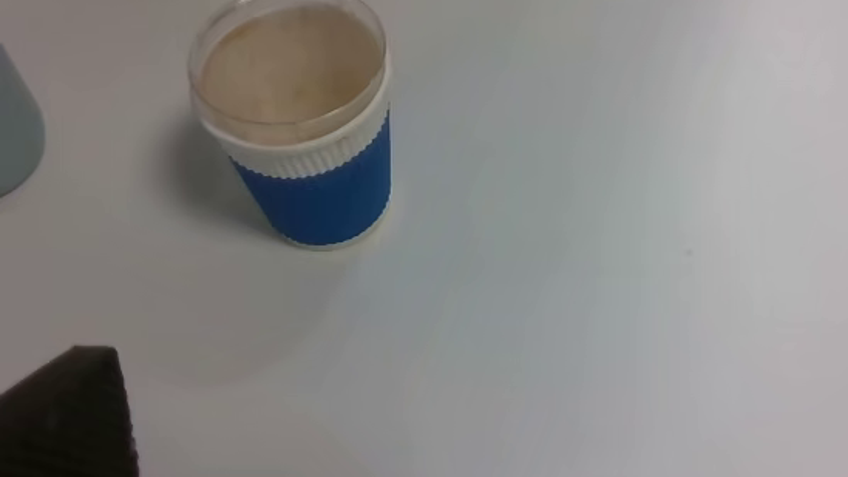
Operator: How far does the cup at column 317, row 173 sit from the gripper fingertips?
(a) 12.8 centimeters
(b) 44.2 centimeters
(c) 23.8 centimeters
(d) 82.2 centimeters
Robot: c
